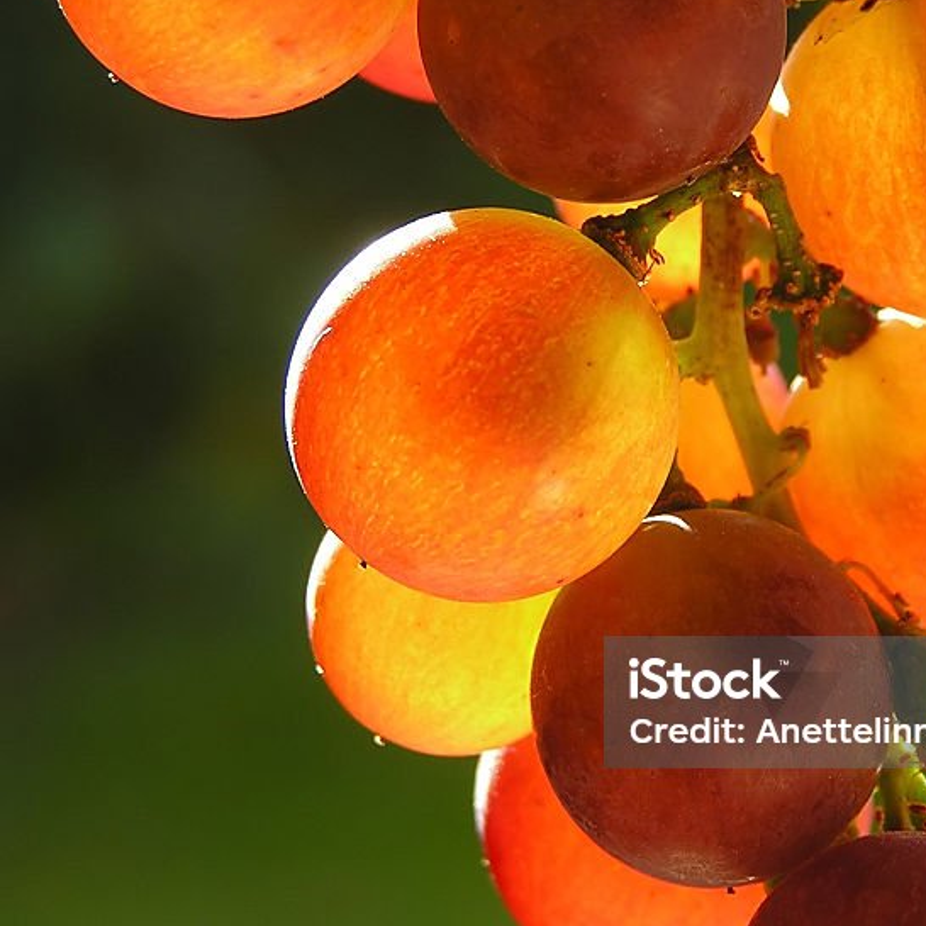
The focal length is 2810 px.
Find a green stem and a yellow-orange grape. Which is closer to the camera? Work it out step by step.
Green stem: pixel (731, 357), depth ≈ 16.7 cm
Yellow-orange grape: pixel (484, 404), depth ≈ 14.4 cm
Comparison: 14.4 < 16.7
Closer to the camera: yellow-orange grape
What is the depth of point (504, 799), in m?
0.176
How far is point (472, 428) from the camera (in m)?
0.143
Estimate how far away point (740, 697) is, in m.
0.148
